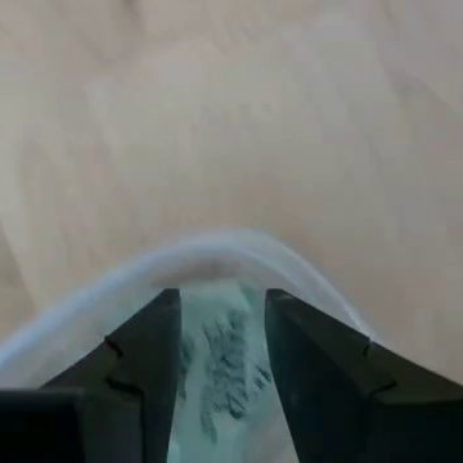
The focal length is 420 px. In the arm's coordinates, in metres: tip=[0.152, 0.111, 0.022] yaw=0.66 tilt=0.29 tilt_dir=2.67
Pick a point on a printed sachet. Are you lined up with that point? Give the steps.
Printed sachet: pixel (219, 365)
Going straight down, the gripper lands at: (224, 281)
Error right in the picture: about -0.001 m
Error up in the picture: about -0.027 m
Picture right, in the arm's axes = (cos(yaw), sin(yaw)) = (cos(0.66), sin(0.66)) = (0.790, 0.613)
Picture up, in the arm's axes = (-sin(yaw), cos(yaw)) = (-0.613, 0.790)
Move = error right * picture right + error up * picture up = -0.001 * (0.790, 0.613) + (-0.027) * (-0.613, 0.790) = (0.016, -0.022) m
New position = tip + move = (0.152, 0.111) + (0.016, -0.022) = (0.168, 0.089) m
Length of the move = sqrt(0.016^2 + (-0.022)^2) = 0.027 m
Lined up (within 0.02 m)? 0.027 >= 0.02, so no
